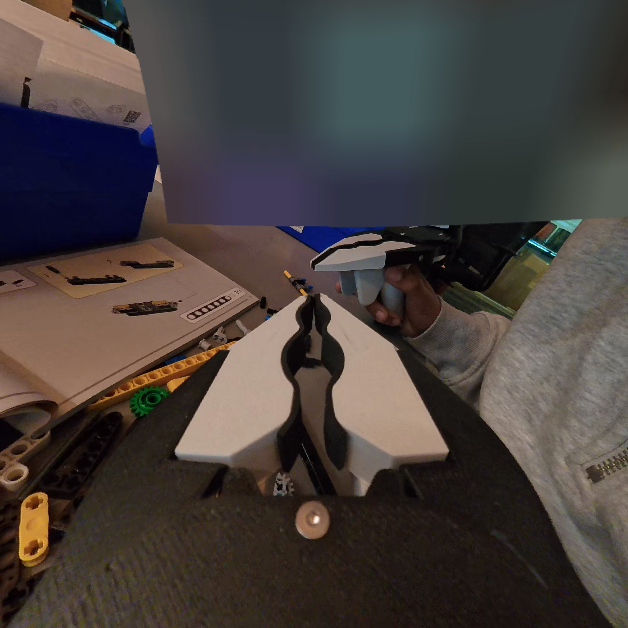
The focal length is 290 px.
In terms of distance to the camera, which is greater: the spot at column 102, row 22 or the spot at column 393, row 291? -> the spot at column 102, row 22
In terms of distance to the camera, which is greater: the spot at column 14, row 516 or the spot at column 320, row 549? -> the spot at column 14, row 516
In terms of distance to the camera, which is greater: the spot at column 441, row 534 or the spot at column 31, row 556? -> the spot at column 31, row 556
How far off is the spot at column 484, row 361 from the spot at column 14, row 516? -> about 355mm
